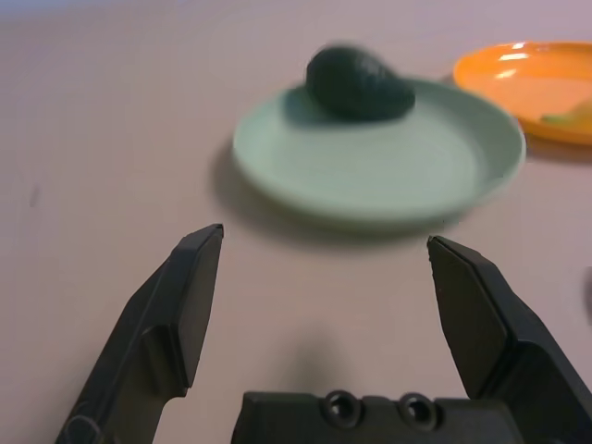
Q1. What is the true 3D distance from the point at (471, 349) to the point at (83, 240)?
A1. 20.7 centimeters.

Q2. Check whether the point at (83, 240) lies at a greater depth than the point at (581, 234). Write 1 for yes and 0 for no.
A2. 1

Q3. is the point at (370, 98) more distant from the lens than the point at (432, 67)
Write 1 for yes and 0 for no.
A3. 0

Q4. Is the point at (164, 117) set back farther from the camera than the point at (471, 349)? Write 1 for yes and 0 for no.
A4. 1

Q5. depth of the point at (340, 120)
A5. 27.7 centimeters.

